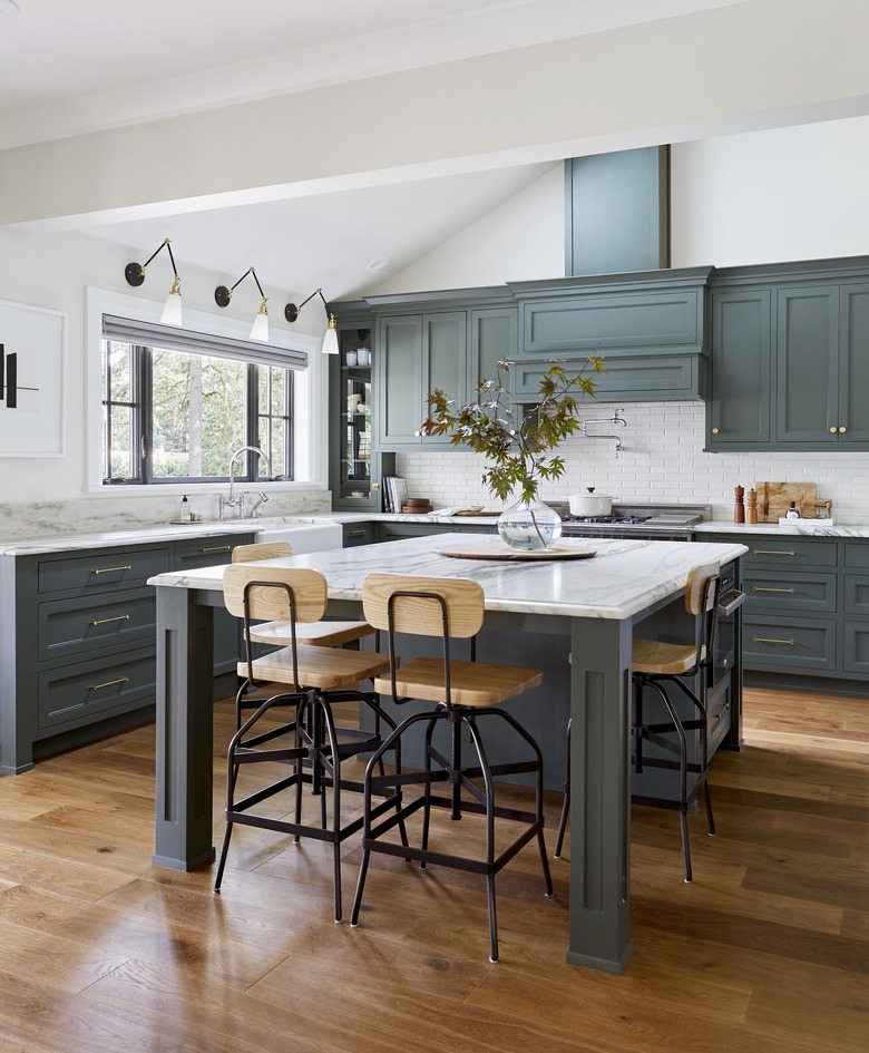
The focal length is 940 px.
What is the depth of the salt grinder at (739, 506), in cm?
604.7
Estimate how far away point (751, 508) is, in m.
6.018
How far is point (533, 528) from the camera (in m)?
3.684
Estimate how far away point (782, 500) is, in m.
6.059
